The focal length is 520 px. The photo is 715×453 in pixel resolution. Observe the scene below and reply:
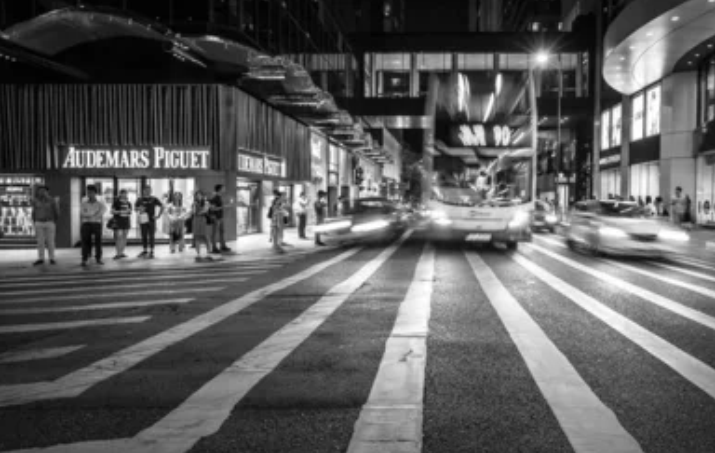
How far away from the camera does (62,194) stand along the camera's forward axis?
1994 centimetres

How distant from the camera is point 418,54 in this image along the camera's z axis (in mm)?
50284

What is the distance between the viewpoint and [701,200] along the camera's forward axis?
25437 mm

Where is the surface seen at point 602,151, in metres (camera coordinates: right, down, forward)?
(19.33, -5.87, 38.56)

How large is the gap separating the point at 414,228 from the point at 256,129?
446 inches

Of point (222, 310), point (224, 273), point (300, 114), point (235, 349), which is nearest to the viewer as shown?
point (235, 349)

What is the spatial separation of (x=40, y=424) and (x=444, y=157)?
19843 millimetres

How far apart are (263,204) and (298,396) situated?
21.4 metres

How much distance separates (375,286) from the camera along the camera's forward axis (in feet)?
32.0

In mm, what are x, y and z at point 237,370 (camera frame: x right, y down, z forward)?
(-1097, 1332, 5179)

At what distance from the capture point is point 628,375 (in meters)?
4.61

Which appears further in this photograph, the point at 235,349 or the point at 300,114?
the point at 300,114

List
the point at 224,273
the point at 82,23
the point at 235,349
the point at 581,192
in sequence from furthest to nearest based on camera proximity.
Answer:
the point at 581,192, the point at 82,23, the point at 224,273, the point at 235,349

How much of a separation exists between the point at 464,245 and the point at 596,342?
482 inches

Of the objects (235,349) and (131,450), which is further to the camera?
(235,349)

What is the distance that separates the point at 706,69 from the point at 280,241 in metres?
23.7

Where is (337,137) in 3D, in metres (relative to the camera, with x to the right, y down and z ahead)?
(-1.19, -6.07, 35.01)

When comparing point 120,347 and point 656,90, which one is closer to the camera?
point 120,347

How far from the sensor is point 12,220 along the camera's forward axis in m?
21.0

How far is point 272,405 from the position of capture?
424cm

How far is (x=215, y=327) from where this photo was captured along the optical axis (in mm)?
6981

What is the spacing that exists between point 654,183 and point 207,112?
1001 inches

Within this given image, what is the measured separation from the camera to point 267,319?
7.32 metres
